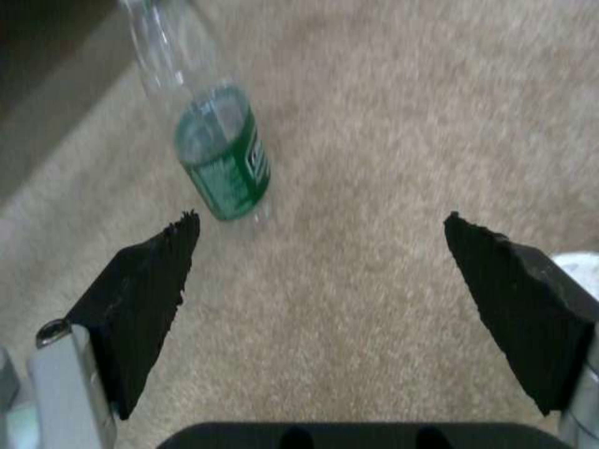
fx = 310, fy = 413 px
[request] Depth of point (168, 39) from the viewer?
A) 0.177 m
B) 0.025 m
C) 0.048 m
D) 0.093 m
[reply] A)
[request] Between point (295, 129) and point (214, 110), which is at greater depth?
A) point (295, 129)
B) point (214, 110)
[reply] A)
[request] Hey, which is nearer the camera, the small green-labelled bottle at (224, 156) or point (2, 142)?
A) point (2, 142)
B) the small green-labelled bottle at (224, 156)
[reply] B)
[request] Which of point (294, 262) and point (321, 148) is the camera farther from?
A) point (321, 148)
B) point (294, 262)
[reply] A)
